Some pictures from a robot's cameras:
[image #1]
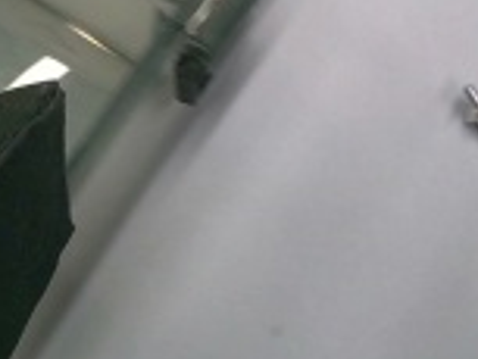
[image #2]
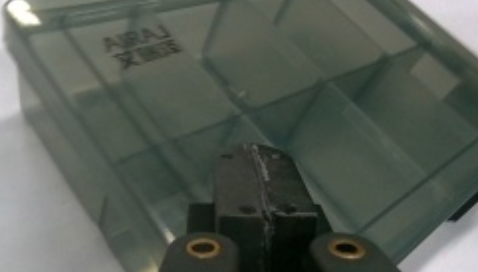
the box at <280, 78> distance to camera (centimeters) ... 17.5
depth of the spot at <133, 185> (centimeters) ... 11.6
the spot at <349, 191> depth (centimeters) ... 18.4
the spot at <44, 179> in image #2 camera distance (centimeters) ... 15.1
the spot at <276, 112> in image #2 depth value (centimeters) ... 17.0
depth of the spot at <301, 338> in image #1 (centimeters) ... 15.9
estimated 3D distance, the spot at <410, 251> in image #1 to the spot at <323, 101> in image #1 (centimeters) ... 4.2
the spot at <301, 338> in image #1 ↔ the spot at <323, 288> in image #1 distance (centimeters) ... 1.2
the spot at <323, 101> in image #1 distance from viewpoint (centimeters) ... 16.7
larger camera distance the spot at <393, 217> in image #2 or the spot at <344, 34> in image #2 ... spot at <344, 34> in image #2
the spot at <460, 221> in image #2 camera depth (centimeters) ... 21.6
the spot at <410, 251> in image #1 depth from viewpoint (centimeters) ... 16.7
